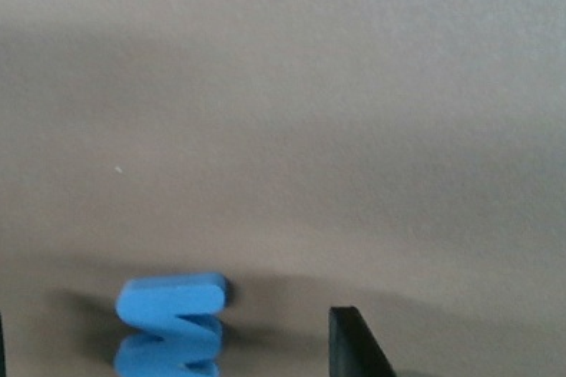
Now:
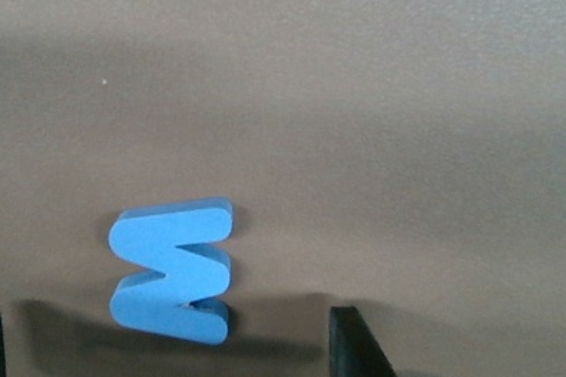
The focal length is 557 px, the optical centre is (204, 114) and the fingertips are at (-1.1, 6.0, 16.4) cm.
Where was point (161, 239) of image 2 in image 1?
[162, 308]
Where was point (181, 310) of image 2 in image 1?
[176, 368]
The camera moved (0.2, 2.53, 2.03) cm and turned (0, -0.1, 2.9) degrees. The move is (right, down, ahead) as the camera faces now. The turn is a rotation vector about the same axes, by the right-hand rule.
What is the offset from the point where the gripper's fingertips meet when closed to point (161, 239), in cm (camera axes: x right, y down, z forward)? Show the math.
Same point in image 1: (162, 308)
Lens distortion: small
Corrected for the turn = (162, 308) rotated by (0, 0.1, -2.9) degrees = (173, 310)
Shift in y = 310 - 239 = 71 px
Pixels from centre = 310 - 114 = 196 px
Depth = (focal length * move down - pixels from centre * move ahead) / shift = (557 * 2.53 - 196 * 2.03) / 71 = (1409.21 - 397.88) / 71 = 1011.33 / 71 = 14.2 cm
Right of the camera = (x - centre x) * depth / focal length = (161 - 204) * 14.2 / 557 = -1.1 cm
Down from the camera = (y - centre y) * depth / focal length = (239 - 114) * 14.2 / 557 = 3.2 cm
Offset = (right, down, depth) - fingertips = (-1.1, 3.2, 14.2) - (-1.1, 6.0, 16.4) = (0.0, -2.8, -2.2) cm
Is that point where the fingertips would close? no
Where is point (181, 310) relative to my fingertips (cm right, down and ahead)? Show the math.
Same point in image 1: (176, 368)
Lens distortion: small
Corrected for the turn = (176, 368) rotated by (0, 0.1, -2.9) degrees = (190, 369)
Shift in y = 369 - 310 = 59 px
Pixels from centre = 369 - 114 = 255 px
Depth = (focal length * move down - pixels from centre * move ahead) / shift = (557 * 2.53 - 255 * 2.03) / 59 = (1409.21 - 517.65) / 59 = 891.56 / 59 = 15.1 cm
Right of the camera = (x - centre x) * depth / focal length = (181 - 204) * 15.1 / 557 = -0.6 cm
Down from the camera = (y - centre y) * depth / focal length = (310 - 114) * 15.1 / 557 = 5.3 cm
Offset = (right, down, depth) - fingertips = (-0.6, 5.3, 15.1) - (-1.1, 6.0, 16.4) = (0.5, -0.7, -1.3) cm
Is that point where the fingertips would close? yes
